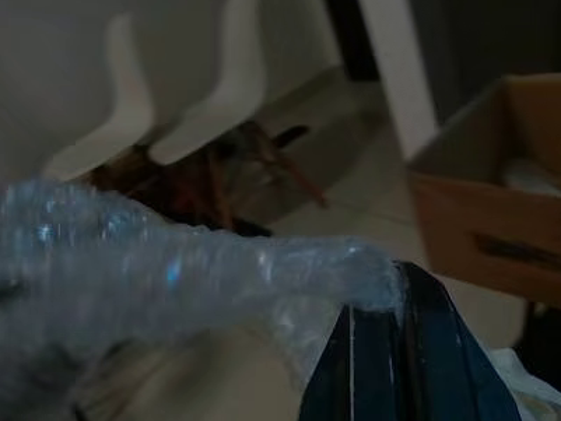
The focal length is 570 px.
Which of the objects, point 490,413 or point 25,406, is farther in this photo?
point 25,406

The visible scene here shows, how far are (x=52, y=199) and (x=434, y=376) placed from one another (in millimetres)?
123

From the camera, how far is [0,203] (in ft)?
0.54

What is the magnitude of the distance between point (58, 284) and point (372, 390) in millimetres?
92

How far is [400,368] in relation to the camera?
0.08 metres

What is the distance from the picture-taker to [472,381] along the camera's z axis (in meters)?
0.07

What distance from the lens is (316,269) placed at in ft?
0.35

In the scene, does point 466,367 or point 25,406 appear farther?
point 25,406

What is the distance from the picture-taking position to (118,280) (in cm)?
13.1

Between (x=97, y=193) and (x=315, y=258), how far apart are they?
0.257ft

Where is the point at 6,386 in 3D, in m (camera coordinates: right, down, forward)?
(-0.066, 0.043, 0.146)

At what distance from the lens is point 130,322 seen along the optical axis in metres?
0.13

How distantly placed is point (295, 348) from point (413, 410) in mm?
35

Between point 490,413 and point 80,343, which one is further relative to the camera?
point 80,343

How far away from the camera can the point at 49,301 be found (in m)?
0.14

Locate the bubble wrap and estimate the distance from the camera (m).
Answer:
(77, 281), 0.137 m

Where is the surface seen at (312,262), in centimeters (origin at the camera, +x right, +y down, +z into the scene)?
(0.6, 1.0, 10.8)

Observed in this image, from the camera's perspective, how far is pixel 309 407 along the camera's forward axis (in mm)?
75
